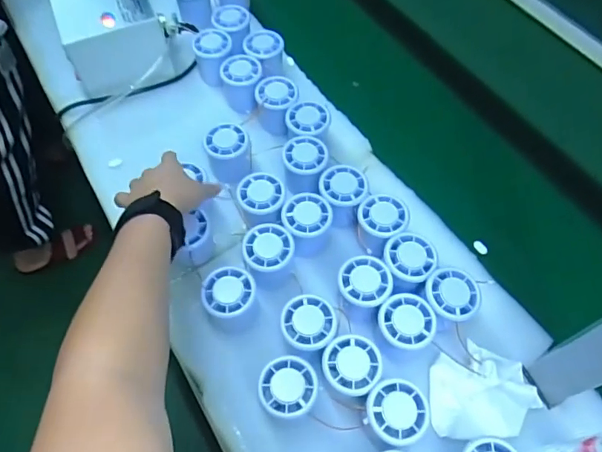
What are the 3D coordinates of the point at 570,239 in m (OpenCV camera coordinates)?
(0.329, 0.016, 0.585)

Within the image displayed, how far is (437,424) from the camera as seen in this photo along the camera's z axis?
0.472 metres

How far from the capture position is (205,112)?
68.7 cm

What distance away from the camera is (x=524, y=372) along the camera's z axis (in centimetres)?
49.7

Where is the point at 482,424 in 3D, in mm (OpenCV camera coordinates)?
(177, 194, 468)

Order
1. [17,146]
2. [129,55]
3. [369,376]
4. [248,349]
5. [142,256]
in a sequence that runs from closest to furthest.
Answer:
[142,256]
[369,376]
[248,349]
[129,55]
[17,146]

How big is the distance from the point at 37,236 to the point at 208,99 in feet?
2.649

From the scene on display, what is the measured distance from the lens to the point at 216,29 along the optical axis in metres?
0.686

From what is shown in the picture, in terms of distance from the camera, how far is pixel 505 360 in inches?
19.43

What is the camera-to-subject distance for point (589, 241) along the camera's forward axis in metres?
0.581

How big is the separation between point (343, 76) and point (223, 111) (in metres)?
0.226

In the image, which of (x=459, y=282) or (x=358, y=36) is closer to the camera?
(x=459, y=282)

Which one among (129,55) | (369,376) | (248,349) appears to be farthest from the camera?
(129,55)

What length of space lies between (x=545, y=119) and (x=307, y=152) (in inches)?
22.25

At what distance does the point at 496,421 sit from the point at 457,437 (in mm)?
43

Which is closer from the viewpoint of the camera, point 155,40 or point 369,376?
point 369,376

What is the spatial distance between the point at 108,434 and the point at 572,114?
0.881m

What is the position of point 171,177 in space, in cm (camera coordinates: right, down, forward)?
(-13.3, -5.0, 49.2)

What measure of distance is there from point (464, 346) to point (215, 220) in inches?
12.74

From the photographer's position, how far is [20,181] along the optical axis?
1.099 meters

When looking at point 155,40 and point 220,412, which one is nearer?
point 220,412

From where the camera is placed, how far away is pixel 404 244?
50.9 centimetres

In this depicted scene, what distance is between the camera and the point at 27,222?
119.2 cm
